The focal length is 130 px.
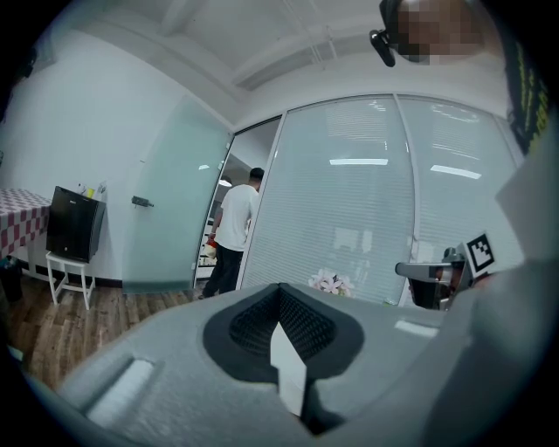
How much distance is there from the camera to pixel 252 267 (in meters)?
1.03

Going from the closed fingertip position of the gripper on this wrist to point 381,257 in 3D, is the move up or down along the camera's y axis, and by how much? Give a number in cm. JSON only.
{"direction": "down", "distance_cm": 15.1}

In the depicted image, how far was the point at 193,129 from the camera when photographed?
1.28 metres

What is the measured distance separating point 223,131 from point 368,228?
209.0cm

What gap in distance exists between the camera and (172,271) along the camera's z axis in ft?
4.39

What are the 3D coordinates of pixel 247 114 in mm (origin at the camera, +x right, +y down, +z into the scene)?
(-481, -1622, 1676)

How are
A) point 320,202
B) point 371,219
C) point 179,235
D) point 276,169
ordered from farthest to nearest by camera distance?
point 179,235, point 276,169, point 320,202, point 371,219

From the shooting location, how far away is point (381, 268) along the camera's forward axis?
1.917 ft

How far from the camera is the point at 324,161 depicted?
89.6 cm

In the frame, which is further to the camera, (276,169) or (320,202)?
(276,169)

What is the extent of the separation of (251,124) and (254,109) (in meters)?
0.37

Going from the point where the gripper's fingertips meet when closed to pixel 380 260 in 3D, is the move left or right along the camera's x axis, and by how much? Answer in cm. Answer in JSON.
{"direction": "right", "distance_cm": 54.0}

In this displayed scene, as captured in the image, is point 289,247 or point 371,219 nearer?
point 371,219

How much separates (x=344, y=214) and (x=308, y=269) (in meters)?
0.41

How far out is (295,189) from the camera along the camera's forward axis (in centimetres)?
97.4

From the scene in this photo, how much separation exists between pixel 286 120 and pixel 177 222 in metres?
1.70

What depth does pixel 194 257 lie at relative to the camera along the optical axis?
5.167ft

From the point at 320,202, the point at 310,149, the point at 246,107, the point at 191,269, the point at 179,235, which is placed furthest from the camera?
the point at 246,107

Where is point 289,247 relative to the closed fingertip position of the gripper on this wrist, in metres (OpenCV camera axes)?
(0.065, 0.135, 0.791)

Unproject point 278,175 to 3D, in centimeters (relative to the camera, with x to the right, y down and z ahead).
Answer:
(-0.7, -38.0, 109.0)

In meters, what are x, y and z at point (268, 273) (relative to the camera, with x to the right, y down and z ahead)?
(-0.078, 0.398, 0.941)

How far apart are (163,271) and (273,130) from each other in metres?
2.29

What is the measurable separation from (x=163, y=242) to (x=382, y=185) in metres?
2.10

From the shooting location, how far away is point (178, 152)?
121.3 cm

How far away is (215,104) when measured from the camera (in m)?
1.47

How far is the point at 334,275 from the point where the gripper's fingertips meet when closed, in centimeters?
40.8

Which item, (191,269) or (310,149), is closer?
(310,149)
